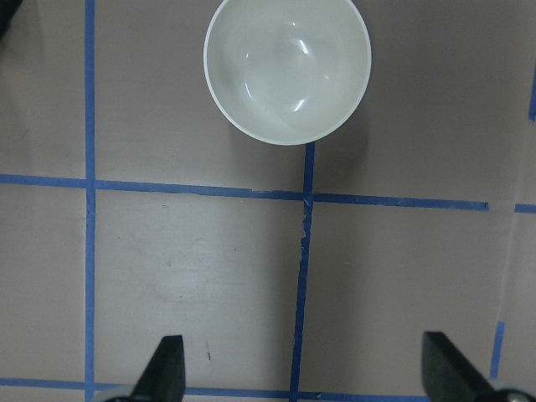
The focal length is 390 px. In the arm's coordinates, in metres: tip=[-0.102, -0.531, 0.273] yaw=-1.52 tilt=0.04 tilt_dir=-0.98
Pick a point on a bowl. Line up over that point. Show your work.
Bowl: pixel (287, 62)
Spot straight below the gripper: (274, 231)
Error right in the picture ≈ 0.017 m
Error up in the picture ≈ 0.182 m
Picture right, in the arm's axes = (cos(yaw), sin(yaw)) = (cos(-1.52), sin(-1.52)) = (0.051, -0.999)
Picture up, in the arm's axes = (-sin(yaw), cos(yaw)) = (0.999, 0.051)
Move = error right * picture right + error up * picture up = 0.017 * (0.051, -0.999) + 0.182 * (0.999, 0.051) = (0.183, -0.008) m
Target = tip + move = (-0.102, -0.531) + (0.183, -0.008) = (0.081, -0.539) m
Distance to move = sqrt(0.183^2 + (-0.008)^2) = 0.183 m
Lined up already (within 0.02 m)? 0.183 >= 0.02, so no
